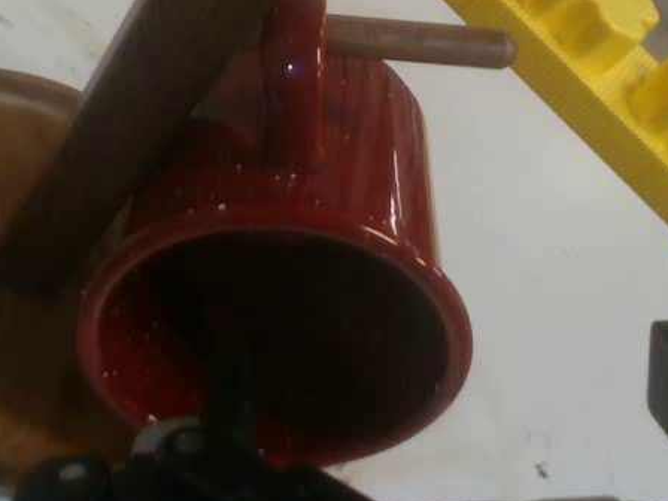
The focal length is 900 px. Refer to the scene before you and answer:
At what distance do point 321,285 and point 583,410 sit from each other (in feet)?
0.647

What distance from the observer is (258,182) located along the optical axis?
0.202 m

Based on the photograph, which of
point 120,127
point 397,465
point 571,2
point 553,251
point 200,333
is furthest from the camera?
point 571,2

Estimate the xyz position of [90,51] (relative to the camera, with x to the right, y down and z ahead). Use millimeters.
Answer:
(-101, -82, 365)

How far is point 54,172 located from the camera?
0.756 ft

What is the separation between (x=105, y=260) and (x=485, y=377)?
22.6 cm

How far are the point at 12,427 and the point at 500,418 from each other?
8.23 inches

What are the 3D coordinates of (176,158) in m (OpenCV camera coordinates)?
(-0.039, -0.023, 0.221)

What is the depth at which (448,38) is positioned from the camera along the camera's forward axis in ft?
0.661

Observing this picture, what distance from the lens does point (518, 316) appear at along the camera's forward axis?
1.406 ft

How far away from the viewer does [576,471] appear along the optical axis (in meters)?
0.394

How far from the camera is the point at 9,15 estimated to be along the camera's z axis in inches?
13.83

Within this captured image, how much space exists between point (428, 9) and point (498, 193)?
135 millimetres

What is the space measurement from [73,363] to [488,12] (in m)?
0.635

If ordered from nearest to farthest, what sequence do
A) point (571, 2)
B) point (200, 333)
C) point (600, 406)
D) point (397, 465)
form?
point (200, 333) < point (397, 465) < point (600, 406) < point (571, 2)

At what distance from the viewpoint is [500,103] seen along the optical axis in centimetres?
52.5

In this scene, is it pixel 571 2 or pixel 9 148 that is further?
pixel 571 2

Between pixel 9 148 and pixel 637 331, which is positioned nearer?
pixel 9 148

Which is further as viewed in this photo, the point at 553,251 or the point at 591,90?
the point at 591,90

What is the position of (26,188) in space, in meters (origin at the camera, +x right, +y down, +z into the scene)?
(-0.101, -0.020, 0.292)

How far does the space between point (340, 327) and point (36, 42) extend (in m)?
0.182

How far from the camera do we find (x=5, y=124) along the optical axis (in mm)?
296

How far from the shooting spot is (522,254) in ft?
1.501
